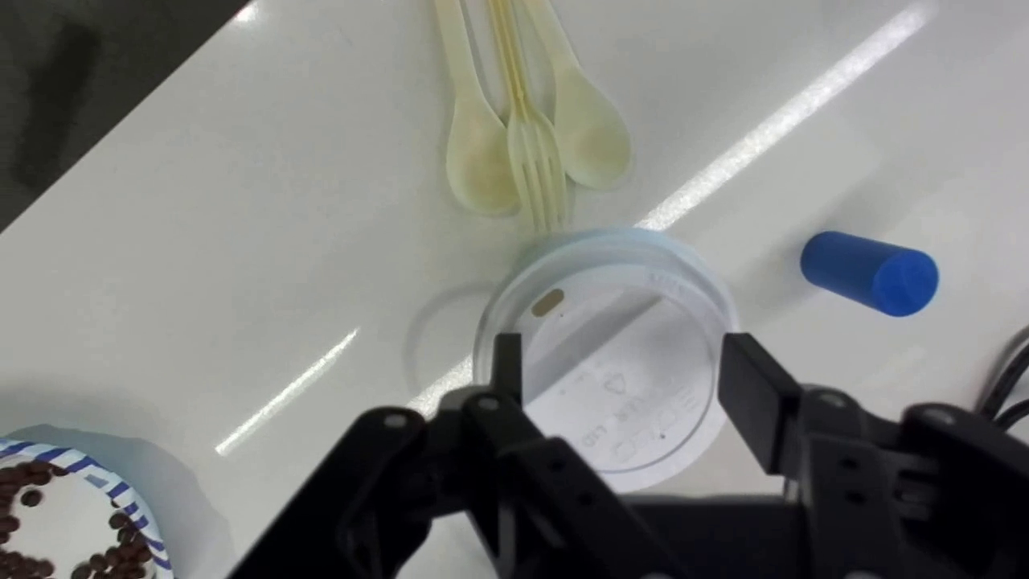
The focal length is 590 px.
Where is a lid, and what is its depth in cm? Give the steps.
Pixel: (616, 304)
Opposite edges: (521, 268), (722, 423)
Apparent span = √((722 - 521)² + (423 - 268)²) = 254 px
Real span ≈ 7.9 cm
Depth = focal length · real span / apparent span = 590 · 7.9 / 254 = 18.4 cm
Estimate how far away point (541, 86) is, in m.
0.277
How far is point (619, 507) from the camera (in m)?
0.086
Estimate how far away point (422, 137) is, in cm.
28.3
